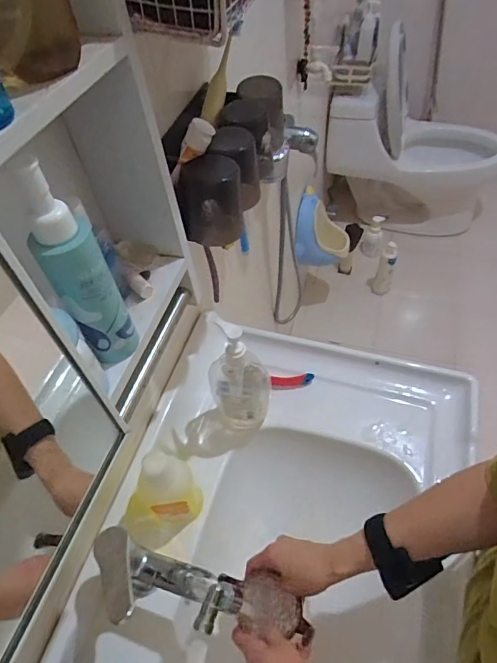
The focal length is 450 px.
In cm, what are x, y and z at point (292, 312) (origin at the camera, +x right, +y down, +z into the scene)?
(14.5, -6.3, 145.8)

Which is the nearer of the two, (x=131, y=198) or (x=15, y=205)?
(x=15, y=205)

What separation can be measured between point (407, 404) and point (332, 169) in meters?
1.385

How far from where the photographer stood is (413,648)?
0.555 m

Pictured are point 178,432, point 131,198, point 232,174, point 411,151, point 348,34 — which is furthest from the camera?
point 411,151

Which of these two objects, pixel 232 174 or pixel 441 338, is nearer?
pixel 232 174

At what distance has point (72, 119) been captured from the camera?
1.229ft

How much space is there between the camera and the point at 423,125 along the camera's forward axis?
191.9 cm

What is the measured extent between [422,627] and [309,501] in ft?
0.676

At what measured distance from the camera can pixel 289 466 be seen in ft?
2.275

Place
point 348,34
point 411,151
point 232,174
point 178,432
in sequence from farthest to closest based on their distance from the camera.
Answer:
point 411,151 → point 348,34 → point 178,432 → point 232,174

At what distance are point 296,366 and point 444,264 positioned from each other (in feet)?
4.677

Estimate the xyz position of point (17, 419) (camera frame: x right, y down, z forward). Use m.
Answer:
(-0.307, 0.117, 0.595)

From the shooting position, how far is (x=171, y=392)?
68.8cm

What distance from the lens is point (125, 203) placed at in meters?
0.440

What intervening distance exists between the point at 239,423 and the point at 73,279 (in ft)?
1.438

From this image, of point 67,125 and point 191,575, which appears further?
point 191,575

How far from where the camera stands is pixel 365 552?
492mm

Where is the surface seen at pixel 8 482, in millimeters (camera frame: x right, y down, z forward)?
(-366, 231, 687)

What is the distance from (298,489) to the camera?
0.688 m

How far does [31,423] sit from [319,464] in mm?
420

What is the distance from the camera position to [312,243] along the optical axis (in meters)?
1.573

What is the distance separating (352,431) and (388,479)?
0.086m
